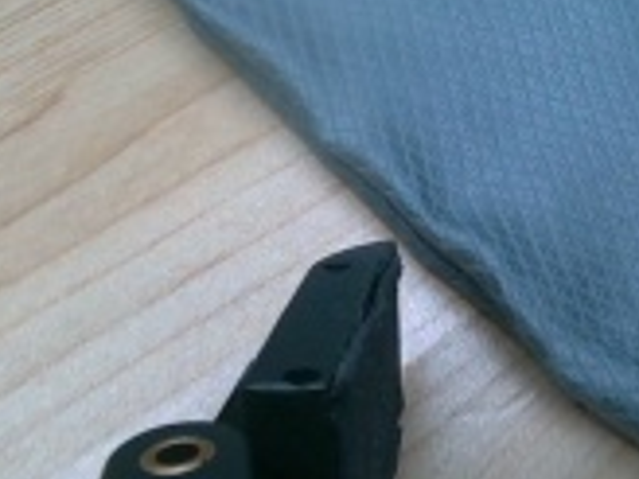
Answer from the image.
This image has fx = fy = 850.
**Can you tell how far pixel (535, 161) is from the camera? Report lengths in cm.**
12.2

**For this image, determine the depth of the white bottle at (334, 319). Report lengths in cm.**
no white bottle in view

